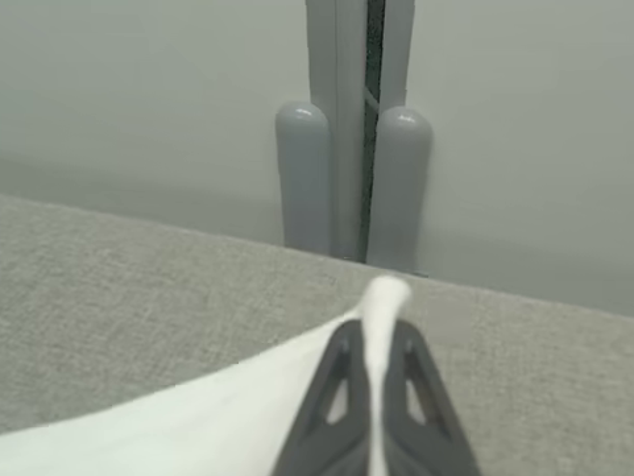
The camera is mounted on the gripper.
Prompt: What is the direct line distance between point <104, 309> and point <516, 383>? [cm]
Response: Point <104, 309> and point <516, 383> sit about 11.7 centimeters from each other.

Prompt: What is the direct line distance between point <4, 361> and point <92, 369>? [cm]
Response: Point <4, 361> and point <92, 369> sit about 2.5 centimeters from each other.

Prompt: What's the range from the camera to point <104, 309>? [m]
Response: The depth of point <104, 309> is 0.190 meters.

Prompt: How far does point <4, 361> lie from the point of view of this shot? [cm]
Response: In camera coordinates, point <4, 361> has a depth of 18.2 centimeters.

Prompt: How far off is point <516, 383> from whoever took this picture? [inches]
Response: The camera sees point <516, 383> at a depth of 6.6 inches.

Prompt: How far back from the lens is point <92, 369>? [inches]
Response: The z-distance from the camera to point <92, 369> is 7.0 inches.

